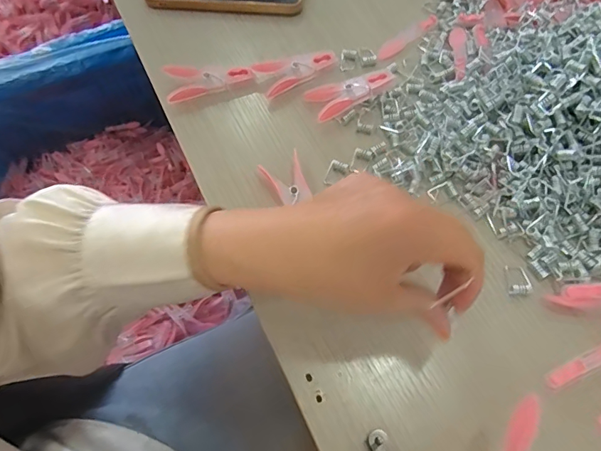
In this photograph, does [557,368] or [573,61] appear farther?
[573,61]

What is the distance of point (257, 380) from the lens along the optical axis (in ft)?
1.543

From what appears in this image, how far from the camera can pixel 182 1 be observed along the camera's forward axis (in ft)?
1.444

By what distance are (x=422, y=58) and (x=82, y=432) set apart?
1.553 ft

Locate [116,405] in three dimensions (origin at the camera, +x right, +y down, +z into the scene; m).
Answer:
(-0.182, 0.178, 0.455)

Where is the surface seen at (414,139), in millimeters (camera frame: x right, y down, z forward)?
(94, -71, 368)

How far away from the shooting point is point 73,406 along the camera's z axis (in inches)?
17.62

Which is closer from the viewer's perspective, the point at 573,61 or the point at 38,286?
the point at 38,286

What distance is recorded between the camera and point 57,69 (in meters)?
0.874

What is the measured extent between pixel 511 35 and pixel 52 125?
3.027ft

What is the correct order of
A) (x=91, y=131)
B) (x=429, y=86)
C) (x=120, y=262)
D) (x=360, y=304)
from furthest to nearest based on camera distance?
(x=91, y=131) > (x=429, y=86) > (x=120, y=262) > (x=360, y=304)

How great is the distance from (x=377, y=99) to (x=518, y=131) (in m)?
0.119

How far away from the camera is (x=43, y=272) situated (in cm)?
27.0

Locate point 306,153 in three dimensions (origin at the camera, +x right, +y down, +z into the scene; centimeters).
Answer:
(0.6, -6.3, 39.1)

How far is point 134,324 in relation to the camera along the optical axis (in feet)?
2.456

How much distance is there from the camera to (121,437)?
0.429 meters

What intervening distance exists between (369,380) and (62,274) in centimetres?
19.9

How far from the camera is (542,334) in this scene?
298mm

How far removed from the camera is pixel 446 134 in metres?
0.357

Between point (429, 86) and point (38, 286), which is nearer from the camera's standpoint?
point (38, 286)

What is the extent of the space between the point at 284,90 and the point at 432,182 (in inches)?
6.10

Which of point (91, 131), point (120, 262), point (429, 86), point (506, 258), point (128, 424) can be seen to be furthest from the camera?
point (91, 131)

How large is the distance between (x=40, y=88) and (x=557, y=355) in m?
0.958
